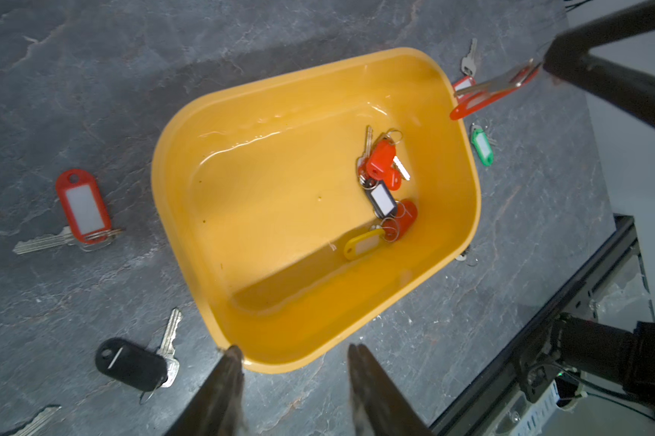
the move, not forward, that aims the claw at the black-tagged key at pixel x=138, y=367? I need it in centimetres. Use a full sentence.
Answer:
To line the gripper up with the black-tagged key at pixel x=138, y=367, it should move 11.1cm left and 8.5cm down.
Does aligning the hand with the red-tagged key at pixel x=379, y=162 involve moving right? Answer yes or no.
Answer:
Yes.
Camera distance of the black-tagged key at pixel x=138, y=367? I need it in centimetres. Use a full sentence.
Answer:
Measured from the camera, the black-tagged key at pixel x=138, y=367 is 17.9cm away.
